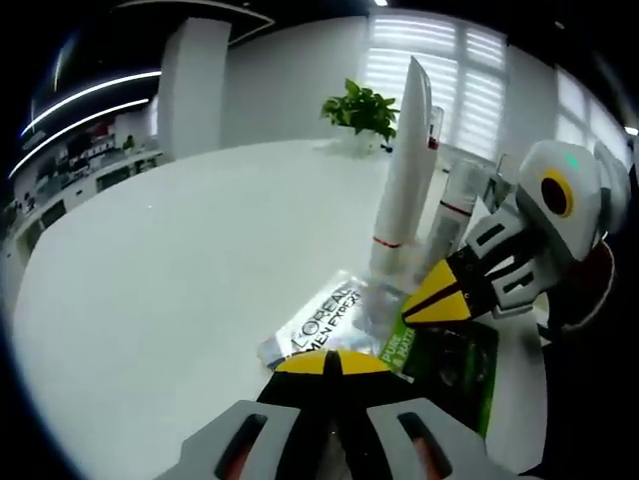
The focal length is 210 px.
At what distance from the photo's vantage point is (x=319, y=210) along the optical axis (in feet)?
1.009

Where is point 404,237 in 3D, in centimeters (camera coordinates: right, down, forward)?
(6.6, -1.4, 17.7)

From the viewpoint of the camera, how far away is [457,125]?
1.634m

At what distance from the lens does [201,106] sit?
5.701 feet

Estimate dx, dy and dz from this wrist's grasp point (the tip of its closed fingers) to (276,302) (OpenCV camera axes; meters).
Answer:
(-0.039, -0.012, 0.034)

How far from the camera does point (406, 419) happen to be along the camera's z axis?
0.048 meters

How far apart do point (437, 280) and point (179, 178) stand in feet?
2.024

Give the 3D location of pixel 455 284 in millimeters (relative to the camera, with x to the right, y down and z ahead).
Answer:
(90, 22, 131)

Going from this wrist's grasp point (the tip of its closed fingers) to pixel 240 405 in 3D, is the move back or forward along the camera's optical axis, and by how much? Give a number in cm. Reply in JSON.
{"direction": "back", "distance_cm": 7.4}

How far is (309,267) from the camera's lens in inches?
7.81

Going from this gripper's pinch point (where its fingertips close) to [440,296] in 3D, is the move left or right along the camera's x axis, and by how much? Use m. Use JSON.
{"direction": "right", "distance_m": 0.082}

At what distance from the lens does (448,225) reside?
0.146m

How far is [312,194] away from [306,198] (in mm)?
22

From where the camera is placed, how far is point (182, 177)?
44.8 cm

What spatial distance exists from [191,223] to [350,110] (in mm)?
814

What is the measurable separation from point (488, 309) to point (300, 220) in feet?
0.773

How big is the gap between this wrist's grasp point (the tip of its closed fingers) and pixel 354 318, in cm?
3.4

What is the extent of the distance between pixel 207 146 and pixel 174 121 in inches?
23.98

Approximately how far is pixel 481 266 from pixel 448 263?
0.027 meters

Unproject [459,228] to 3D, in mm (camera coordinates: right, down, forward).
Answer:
(103, -19, 144)

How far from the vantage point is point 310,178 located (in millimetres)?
454

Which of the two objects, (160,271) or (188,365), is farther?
(160,271)

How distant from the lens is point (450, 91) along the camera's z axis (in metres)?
1.466

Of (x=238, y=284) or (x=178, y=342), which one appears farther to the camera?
(x=238, y=284)

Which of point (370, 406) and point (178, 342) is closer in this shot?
point (370, 406)

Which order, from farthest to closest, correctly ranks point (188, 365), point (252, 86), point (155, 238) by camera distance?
1. point (252, 86)
2. point (155, 238)
3. point (188, 365)

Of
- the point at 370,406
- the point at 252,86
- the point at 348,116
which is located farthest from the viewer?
the point at 252,86
